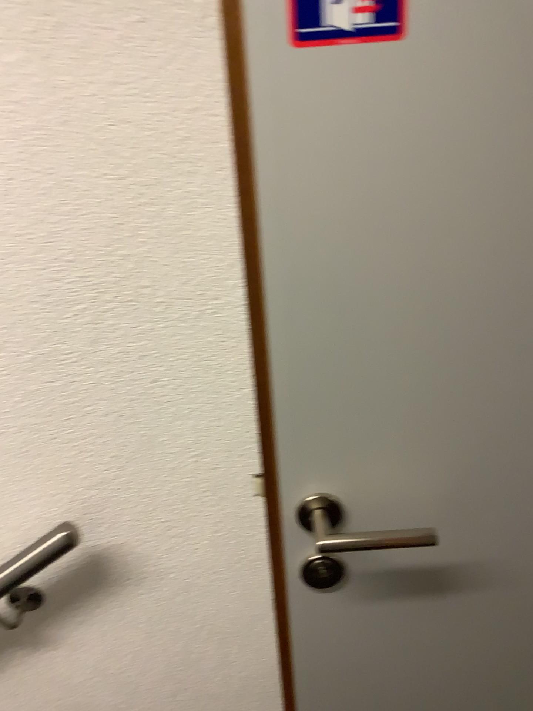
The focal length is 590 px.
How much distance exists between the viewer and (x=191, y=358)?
873 mm

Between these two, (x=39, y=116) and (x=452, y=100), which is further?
(x=39, y=116)

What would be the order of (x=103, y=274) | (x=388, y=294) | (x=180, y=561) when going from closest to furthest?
1. (x=388, y=294)
2. (x=103, y=274)
3. (x=180, y=561)

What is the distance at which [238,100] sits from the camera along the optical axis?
2.45 feet

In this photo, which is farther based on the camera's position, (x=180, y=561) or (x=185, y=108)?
(x=180, y=561)

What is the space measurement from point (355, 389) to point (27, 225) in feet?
1.57

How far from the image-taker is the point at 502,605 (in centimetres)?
74

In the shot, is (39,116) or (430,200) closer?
(430,200)

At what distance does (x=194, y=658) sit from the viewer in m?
1.13

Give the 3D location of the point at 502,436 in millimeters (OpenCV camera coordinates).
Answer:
(253, 94, 629)

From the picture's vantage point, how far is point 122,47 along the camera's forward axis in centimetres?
70

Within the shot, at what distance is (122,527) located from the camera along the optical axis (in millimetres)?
994

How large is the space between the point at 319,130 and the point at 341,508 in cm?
40

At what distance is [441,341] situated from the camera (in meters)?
0.58

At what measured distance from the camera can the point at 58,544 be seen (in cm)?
93

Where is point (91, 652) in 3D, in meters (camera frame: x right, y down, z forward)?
(-0.32, 0.56, 1.09)

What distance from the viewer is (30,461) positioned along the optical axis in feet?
3.02

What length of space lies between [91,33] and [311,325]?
0.44 m

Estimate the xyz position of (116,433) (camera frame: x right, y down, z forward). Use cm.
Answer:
(-23, 13, 92)

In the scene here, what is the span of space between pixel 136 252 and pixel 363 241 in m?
0.37

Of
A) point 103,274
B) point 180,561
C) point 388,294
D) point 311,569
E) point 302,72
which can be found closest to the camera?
point 302,72

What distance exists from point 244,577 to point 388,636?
38 cm

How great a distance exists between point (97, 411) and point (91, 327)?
0.14 m
